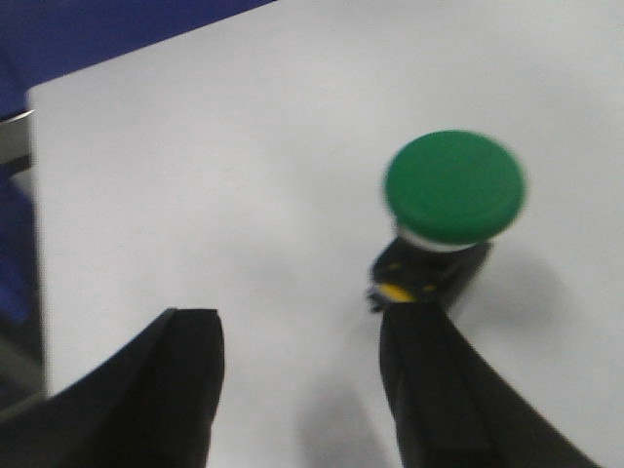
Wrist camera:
(1) Depth of the point at (415, 79) from the viewer?
Solution: ~10.9 inches.
(2) Depth of the point at (551, 292) from the viewer?
Solution: ~7.2 inches.
(3) Depth of the point at (214, 109) from the viewer?
Solution: ~11.2 inches.
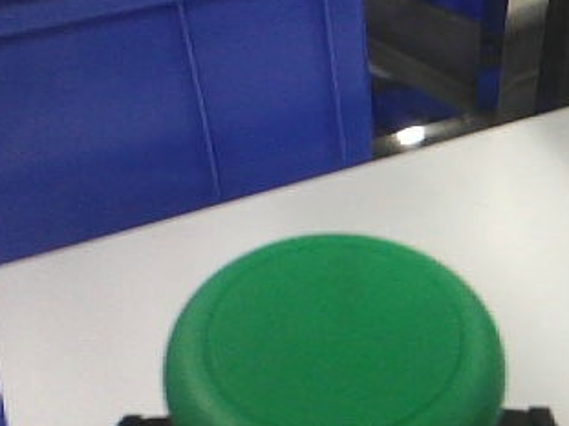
(4) Depth of the point at (547, 335) from the viewer?
Solution: ~18.7 inches.
(5) Depth of the point at (386, 384) from the viewer?
Solution: ~3.6 inches.
(6) Depth of the point at (37, 357) from the viewer?
Solution: ~19.7 inches.
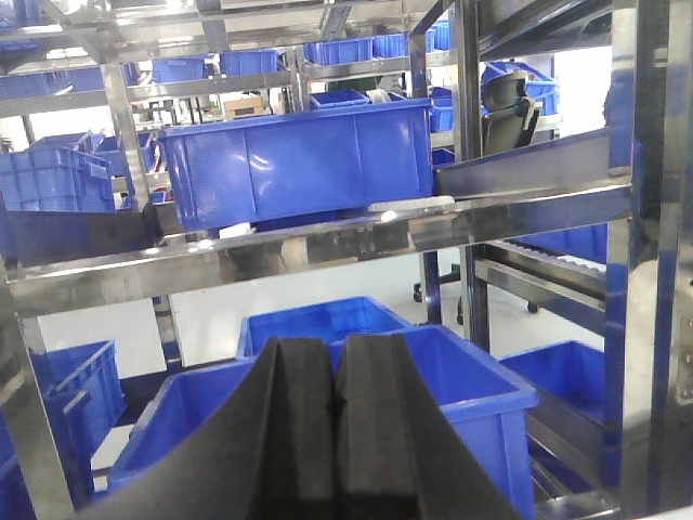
(7) Depth of the point at (43, 225) from the viewer?
Solution: ~24.2 inches.
(8) Depth of the point at (97, 272) from the viewer?
Solution: ~19.0 inches.
(9) Depth of the point at (210, 441) from the viewer?
Solution: ~3.1 inches.
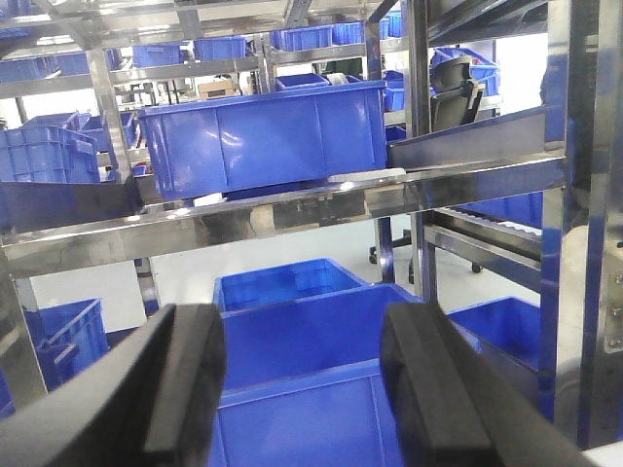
(10) Depth of the point at (497, 319) from the viewer?
Solution: ~65.0 inches.
(11) Depth of the point at (66, 432) from the viewer?
Solution: ~2.6 inches.
(12) Depth of the point at (524, 383) from the viewer?
Solution: ~30.3 inches.
